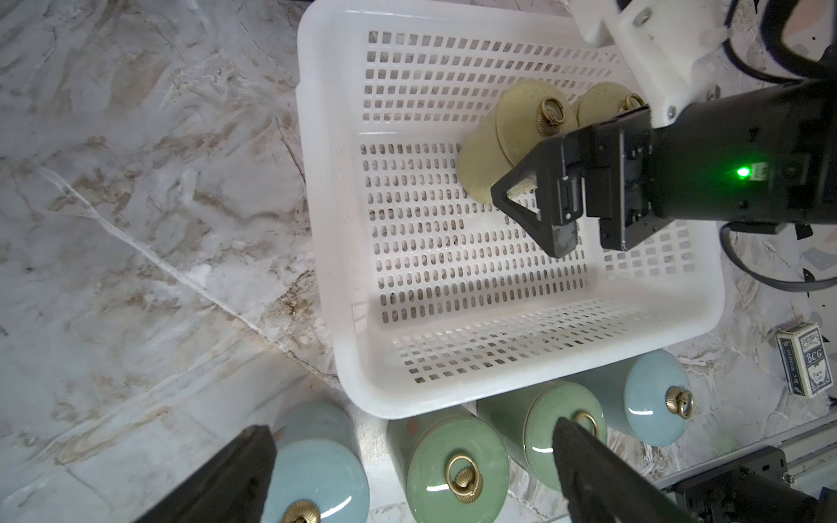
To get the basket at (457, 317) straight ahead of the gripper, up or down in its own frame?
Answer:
Down
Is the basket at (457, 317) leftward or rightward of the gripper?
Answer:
Right
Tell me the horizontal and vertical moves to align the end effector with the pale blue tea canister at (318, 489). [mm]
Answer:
58 millimeters to the left, 102 millimeters down
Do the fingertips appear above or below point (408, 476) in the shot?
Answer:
Above
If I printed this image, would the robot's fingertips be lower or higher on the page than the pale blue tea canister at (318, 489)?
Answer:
Higher
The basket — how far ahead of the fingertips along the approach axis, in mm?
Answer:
188 millimeters
